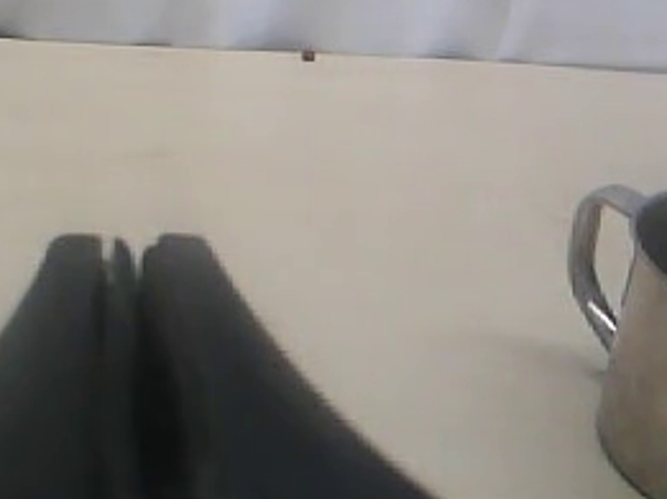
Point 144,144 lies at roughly 60.1 centimetres from the camera.
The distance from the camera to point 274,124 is 63.2 centimetres.
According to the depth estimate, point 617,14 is 70.8 centimetres from the camera.
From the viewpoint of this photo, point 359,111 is 65.4 centimetres away.
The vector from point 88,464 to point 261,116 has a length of 56.7 centimetres.
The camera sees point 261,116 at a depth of 63.8 centimetres.
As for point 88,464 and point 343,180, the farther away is point 343,180.
